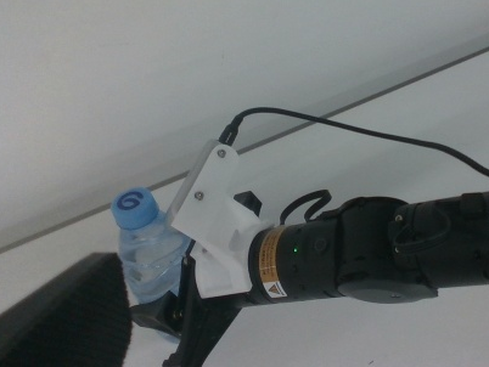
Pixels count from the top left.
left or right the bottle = left
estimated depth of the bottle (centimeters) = 43
